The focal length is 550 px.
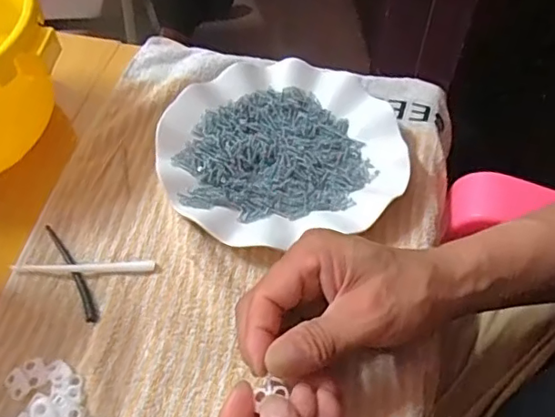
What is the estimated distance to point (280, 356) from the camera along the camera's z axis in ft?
0.917

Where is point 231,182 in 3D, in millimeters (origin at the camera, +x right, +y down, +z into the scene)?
(-34, -19, 407)

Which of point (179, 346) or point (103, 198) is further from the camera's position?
point (103, 198)

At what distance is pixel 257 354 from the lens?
11.18 inches

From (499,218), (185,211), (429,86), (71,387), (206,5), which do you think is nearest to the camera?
(71,387)

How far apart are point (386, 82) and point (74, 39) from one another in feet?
0.963

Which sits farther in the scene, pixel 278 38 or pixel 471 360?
pixel 278 38

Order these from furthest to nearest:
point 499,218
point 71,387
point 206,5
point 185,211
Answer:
point 206,5 > point 499,218 > point 185,211 > point 71,387

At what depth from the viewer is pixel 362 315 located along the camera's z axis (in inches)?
10.98

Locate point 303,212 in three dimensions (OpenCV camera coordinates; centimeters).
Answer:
(1.9, 0.3, 40.0)

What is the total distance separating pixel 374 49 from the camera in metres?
1.580

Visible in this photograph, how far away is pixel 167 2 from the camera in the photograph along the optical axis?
1.370 metres

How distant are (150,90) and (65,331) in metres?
0.225

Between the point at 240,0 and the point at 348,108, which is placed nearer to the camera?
the point at 348,108

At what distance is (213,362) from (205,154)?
15.6 centimetres

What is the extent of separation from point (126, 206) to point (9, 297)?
100 mm

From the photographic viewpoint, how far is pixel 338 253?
0.295 meters

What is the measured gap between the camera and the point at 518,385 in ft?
1.219

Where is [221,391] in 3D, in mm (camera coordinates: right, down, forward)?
(-33, 109, 330)

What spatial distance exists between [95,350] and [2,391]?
5.6cm

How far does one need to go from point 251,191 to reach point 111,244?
0.348 ft

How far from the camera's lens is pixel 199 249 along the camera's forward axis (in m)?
0.381

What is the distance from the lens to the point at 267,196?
40.5cm
